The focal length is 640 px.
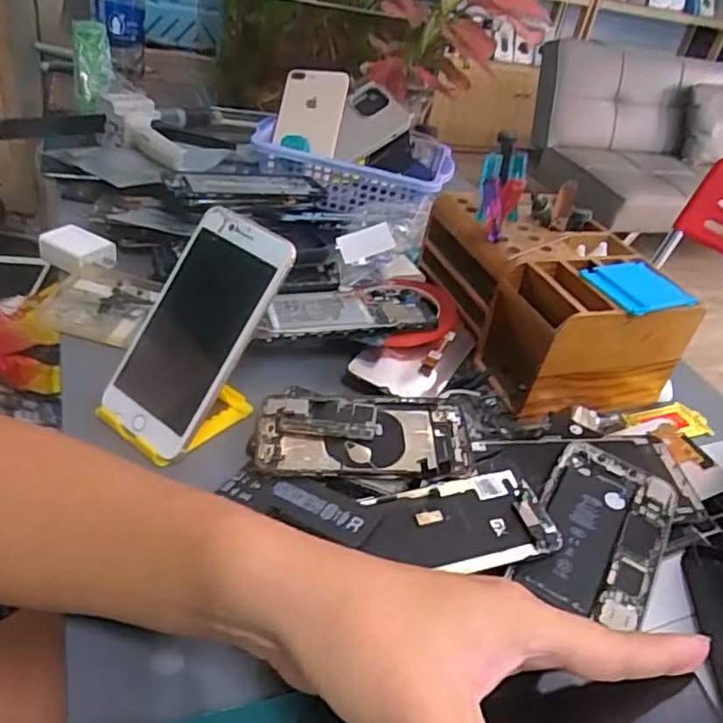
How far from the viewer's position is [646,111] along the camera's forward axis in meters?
2.562

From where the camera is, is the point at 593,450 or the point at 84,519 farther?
the point at 593,450

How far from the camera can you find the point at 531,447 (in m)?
0.442

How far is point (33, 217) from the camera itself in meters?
2.053

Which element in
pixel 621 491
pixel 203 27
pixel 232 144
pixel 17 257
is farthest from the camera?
pixel 17 257

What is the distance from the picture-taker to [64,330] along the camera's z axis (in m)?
0.494

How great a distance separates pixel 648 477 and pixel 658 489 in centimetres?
1.0

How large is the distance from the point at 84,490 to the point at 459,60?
0.765 metres

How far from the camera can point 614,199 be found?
2.313 m

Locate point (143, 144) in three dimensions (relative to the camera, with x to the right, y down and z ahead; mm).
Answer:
(-245, -243, 717)

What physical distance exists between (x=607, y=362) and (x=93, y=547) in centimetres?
37.2

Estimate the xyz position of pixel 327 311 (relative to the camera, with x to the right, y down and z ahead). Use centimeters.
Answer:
(-2.8, -4.1, 52.2)

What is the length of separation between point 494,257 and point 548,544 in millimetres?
237

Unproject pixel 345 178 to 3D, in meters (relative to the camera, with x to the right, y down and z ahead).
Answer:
(-0.018, -0.205, 0.714)

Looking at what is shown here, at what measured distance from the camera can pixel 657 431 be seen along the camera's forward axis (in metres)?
0.466

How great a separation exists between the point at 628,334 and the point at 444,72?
0.559 m

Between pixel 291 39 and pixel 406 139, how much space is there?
0.343 m

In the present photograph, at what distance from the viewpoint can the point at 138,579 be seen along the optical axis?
0.899ft

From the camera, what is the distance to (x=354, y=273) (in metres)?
0.581

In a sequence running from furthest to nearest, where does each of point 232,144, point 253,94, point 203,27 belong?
point 203,27
point 253,94
point 232,144

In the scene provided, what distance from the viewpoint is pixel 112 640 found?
0.313 m

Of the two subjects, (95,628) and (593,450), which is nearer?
(95,628)
